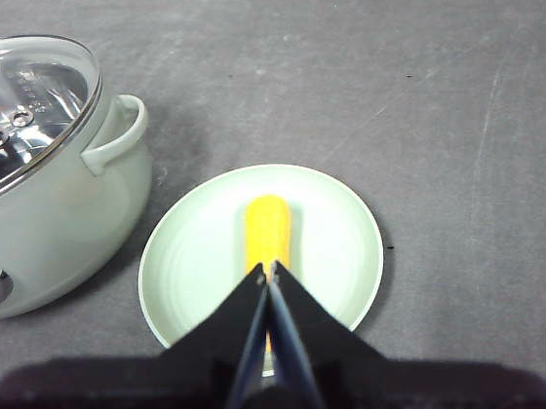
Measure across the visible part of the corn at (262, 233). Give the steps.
Real size: about 3.8 cm
Edges: (245, 233), (291, 233)
Apparent size = 291 - 245 = 46 px
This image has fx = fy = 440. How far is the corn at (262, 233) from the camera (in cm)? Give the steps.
Distance = focal length * real size / apparent size = 440 * 3.8 / 46 = 36.3 cm
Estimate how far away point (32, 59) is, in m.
0.432
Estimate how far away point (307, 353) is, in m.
0.080
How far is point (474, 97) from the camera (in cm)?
47.9
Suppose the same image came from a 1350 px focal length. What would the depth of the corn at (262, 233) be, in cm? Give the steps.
Distance = focal length * real size / apparent size = 1350 * 3.8 / 46 = 111.5 cm
